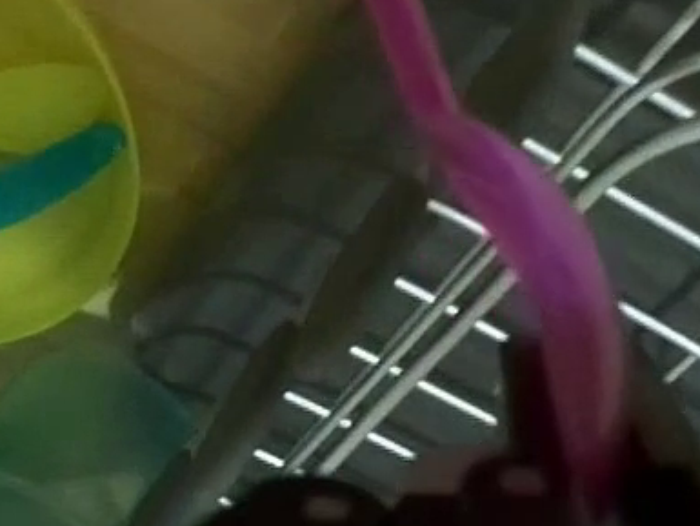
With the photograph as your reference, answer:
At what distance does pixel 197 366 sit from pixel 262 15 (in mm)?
132

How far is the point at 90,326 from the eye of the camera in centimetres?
48.7

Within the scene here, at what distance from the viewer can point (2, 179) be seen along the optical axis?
43.4cm

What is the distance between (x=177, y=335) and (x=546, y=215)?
12.33 inches

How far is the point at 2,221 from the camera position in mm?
442

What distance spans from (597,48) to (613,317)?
18.8 cm

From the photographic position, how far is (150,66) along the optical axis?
1.353 feet

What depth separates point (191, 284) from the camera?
44.2 centimetres

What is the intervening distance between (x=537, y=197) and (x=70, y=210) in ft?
1.023

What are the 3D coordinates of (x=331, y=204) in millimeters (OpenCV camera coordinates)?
(-6, -18, 409)

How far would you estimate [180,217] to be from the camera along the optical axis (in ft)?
1.473

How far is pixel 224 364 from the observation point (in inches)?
18.16

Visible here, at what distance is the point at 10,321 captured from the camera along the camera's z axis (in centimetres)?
46.9

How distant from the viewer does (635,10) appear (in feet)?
1.053

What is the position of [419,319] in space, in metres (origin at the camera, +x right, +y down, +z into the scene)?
(0.019, 0.016, 0.381)

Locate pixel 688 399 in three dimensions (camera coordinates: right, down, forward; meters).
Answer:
(0.101, 0.041, 0.401)

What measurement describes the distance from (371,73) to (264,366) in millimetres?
89
